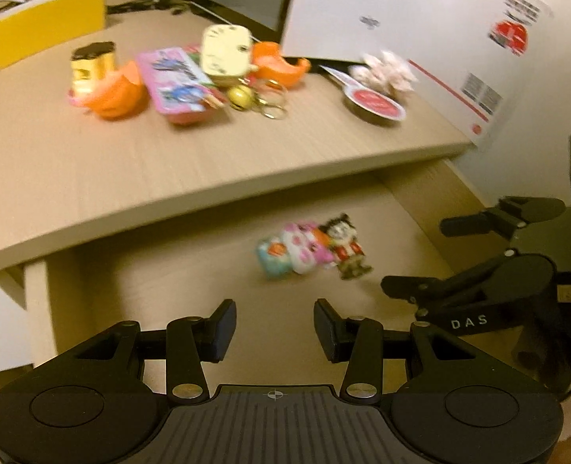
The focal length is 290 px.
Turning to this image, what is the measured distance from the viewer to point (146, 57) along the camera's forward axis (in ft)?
0.616

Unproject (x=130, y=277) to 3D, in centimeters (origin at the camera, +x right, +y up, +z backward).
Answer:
(-13.0, -3.8, -21.8)

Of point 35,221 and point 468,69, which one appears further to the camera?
point 468,69

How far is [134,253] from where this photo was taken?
0.760ft

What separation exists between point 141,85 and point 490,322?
10.29 inches

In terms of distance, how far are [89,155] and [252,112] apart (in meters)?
0.120

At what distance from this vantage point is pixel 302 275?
10.23 inches

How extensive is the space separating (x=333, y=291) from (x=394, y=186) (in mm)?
181

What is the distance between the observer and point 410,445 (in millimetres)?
41

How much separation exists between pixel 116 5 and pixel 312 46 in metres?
0.455

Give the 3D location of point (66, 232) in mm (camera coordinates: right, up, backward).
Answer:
(-107, 0, -114)

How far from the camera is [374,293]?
267 millimetres

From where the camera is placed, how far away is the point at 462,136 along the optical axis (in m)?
0.294

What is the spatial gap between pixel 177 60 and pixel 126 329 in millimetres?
205

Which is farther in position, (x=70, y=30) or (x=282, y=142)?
(x=70, y=30)

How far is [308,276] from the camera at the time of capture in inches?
10.29

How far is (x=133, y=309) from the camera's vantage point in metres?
0.202

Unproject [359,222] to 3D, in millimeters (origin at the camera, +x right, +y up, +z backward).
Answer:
(83, 11, -318)

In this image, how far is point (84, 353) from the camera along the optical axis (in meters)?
0.065

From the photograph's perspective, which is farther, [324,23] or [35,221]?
[324,23]

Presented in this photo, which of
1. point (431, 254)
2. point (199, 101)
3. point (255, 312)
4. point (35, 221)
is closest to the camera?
point (35, 221)

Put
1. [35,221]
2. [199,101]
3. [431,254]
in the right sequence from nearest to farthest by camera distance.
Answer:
[35,221]
[199,101]
[431,254]

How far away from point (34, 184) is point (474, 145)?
0.426 meters
